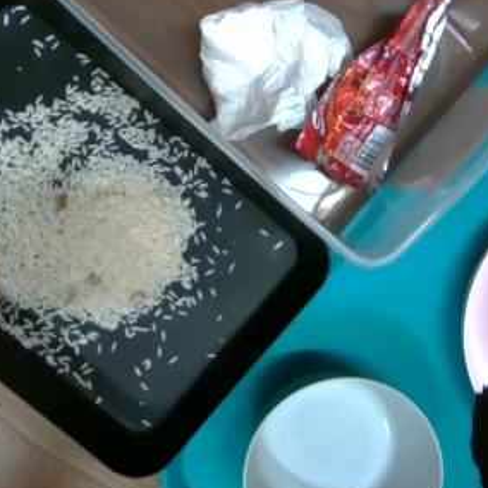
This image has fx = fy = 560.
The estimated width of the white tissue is 85 millimetres.
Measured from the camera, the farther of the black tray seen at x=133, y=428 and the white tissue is the black tray.
